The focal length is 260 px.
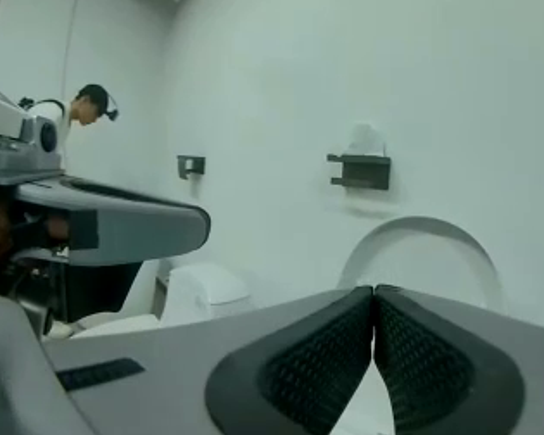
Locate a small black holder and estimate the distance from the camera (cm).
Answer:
[361, 170], 72.1 cm

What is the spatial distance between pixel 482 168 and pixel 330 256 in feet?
1.893

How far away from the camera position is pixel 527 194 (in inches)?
16.21

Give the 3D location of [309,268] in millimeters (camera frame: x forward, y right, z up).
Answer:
(996, 134, -191)

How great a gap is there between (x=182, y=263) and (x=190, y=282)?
923 millimetres

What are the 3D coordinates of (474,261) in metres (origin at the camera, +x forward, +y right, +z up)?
(0.401, 0.367, -0.106)

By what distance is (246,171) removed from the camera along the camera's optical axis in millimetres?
1265

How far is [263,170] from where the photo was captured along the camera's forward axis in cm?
116.3

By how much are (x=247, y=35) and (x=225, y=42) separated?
259 millimetres

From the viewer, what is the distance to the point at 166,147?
2147 millimetres

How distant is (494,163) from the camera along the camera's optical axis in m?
0.463

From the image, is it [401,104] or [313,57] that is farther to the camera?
[313,57]

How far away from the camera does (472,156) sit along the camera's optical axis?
505 millimetres

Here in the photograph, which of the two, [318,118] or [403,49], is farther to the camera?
[318,118]

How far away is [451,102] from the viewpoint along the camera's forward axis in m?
0.523

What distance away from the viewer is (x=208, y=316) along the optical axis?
96.8cm

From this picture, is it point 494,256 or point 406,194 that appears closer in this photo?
point 494,256

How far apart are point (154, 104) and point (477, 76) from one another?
2.679 meters
